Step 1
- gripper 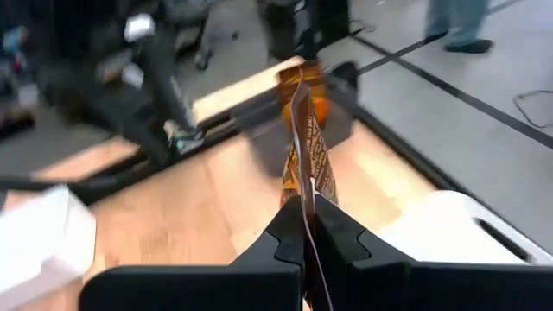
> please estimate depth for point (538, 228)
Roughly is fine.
Approx. 111 centimetres.
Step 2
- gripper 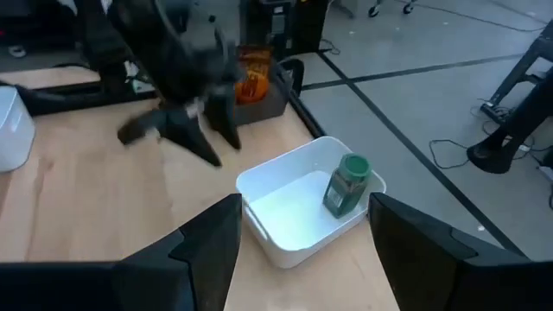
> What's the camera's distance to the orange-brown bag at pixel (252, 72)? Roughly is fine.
Approx. 57 centimetres.
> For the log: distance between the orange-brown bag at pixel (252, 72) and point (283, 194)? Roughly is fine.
Approx. 26 centimetres.
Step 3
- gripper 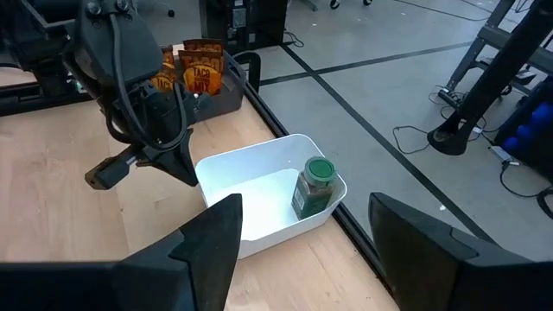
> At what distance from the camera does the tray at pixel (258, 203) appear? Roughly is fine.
Approx. 46 centimetres.
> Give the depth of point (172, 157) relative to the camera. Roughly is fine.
Approx. 35 centimetres.
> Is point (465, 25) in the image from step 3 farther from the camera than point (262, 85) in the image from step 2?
Yep.
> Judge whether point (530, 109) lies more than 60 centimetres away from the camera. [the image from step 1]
Yep.
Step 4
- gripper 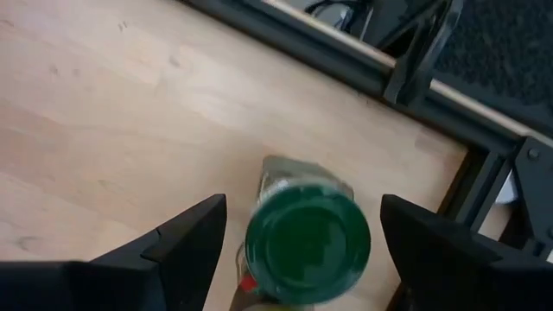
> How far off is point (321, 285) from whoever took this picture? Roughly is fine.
Approx. 10 centimetres.
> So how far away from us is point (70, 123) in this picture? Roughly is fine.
Approx. 19 centimetres.
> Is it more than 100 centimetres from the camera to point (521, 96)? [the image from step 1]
Yep.
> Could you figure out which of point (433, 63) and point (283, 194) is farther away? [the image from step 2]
Point (433, 63).
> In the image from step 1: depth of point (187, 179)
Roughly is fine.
Approx. 53 centimetres.
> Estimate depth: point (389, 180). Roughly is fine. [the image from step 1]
Approx. 44 centimetres.
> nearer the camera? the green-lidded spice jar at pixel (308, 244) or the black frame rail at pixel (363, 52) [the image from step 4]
The green-lidded spice jar.
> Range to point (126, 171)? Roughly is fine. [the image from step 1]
Approx. 55 centimetres.
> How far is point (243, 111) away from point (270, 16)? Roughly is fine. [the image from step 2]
Approx. 176 centimetres.
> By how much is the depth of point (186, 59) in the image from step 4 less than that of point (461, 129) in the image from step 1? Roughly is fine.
131 centimetres.
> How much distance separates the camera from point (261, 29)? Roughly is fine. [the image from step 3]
Approx. 242 centimetres.
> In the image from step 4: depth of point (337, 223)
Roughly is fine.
Approx. 10 centimetres.
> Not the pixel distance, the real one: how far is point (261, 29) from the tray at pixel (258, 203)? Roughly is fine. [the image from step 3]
Approx. 229 centimetres.
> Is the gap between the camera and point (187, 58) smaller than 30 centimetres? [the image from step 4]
Yep.
